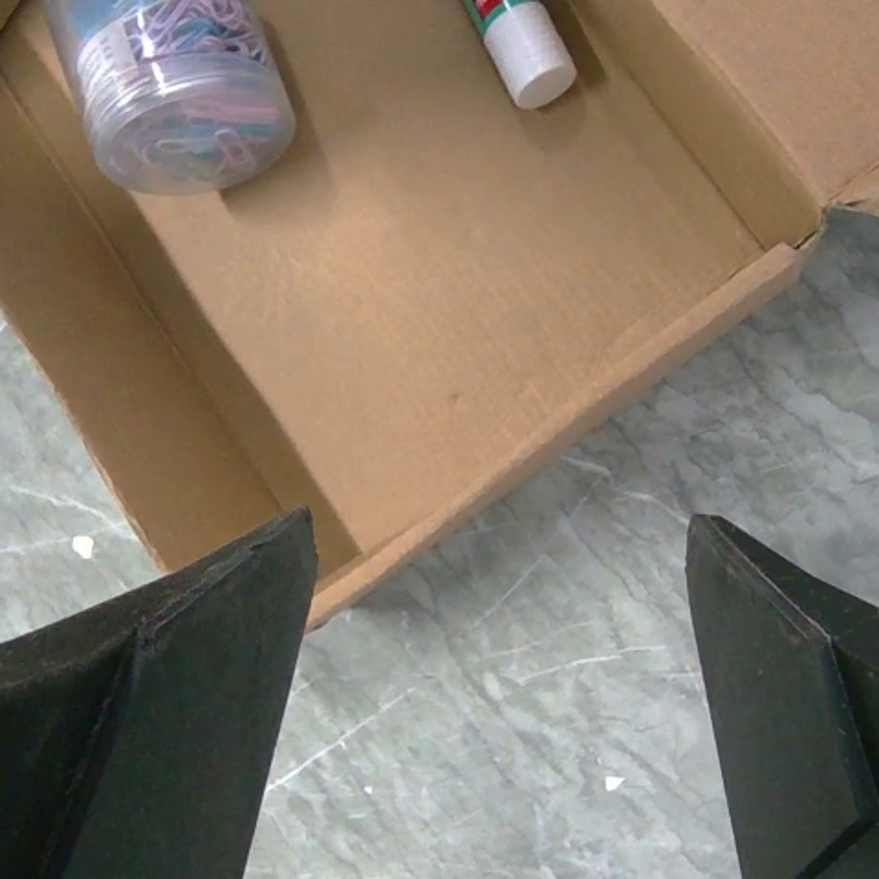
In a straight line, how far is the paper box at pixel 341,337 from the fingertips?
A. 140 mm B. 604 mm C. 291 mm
A
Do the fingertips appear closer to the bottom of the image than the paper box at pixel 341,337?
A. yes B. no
A
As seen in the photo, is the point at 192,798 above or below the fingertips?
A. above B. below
B
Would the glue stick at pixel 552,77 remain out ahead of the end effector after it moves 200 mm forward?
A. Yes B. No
B
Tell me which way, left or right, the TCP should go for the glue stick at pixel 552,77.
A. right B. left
A
